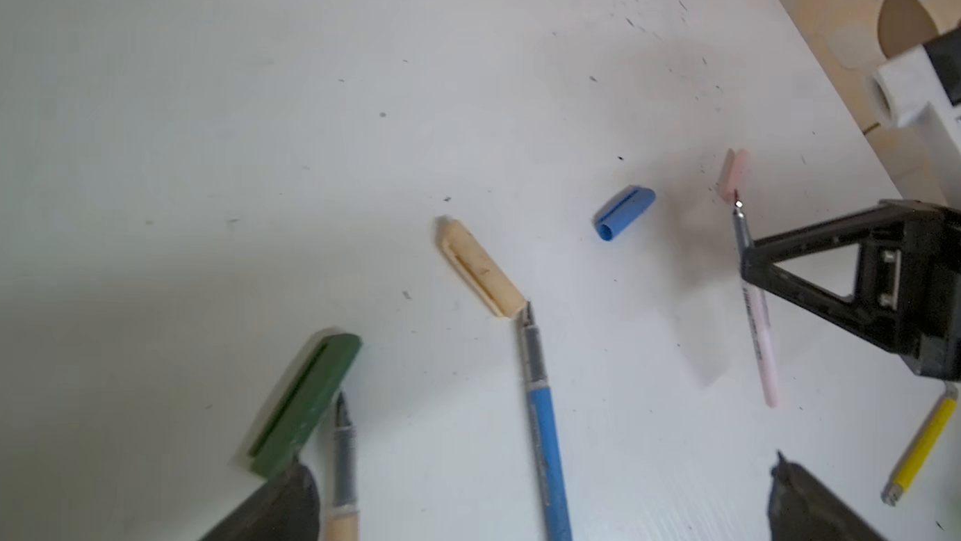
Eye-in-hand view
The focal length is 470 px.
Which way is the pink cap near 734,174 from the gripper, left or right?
right

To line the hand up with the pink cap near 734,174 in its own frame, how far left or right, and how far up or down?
right: 17.0 centimetres, then down: 5.8 centimetres

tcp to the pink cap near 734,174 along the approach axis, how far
about 31.8 centimetres

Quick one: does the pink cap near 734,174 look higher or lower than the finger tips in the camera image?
higher

